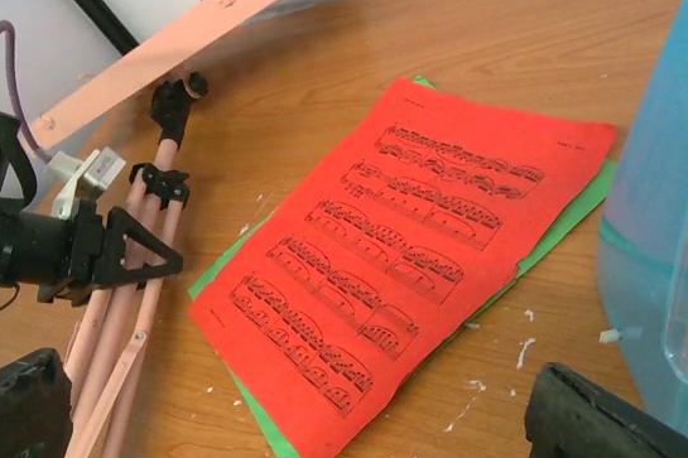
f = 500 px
Looking at the image, is the green page at (587, 201) situated on the gripper's left or right?
Right
I need the approach-axis distance from the fingertips to the green page at (587, 201).
21.6 centimetres
Say the depth of the red paper sheet-music page at (415, 220).
37.5 centimetres
left or right for the red paper sheet-music page at (415, 220)
Right
